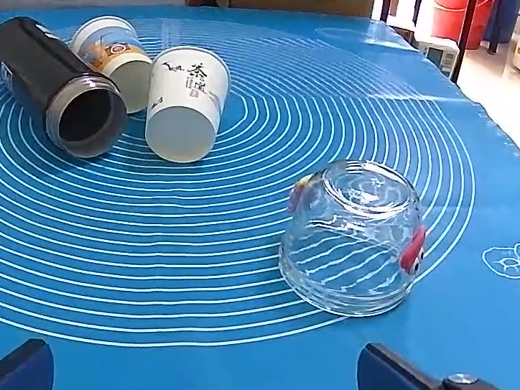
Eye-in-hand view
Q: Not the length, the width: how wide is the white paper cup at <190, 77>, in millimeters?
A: It's about 54 millimeters across.
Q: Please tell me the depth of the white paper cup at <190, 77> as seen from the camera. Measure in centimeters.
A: I'd estimate 39.1 centimeters.
